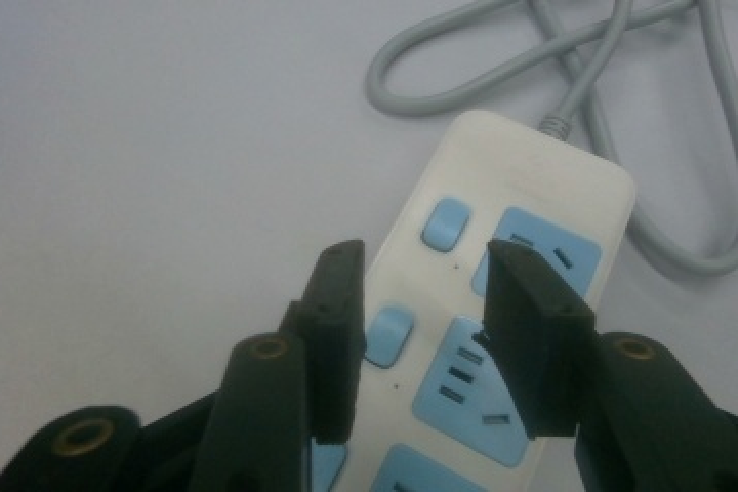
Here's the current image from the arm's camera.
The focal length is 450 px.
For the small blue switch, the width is 1.1 centimetres.
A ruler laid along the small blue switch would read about 1.9 centimetres.
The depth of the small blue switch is 15.0 centimetres.
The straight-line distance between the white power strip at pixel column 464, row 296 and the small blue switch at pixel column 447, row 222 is 2.5 centimetres.
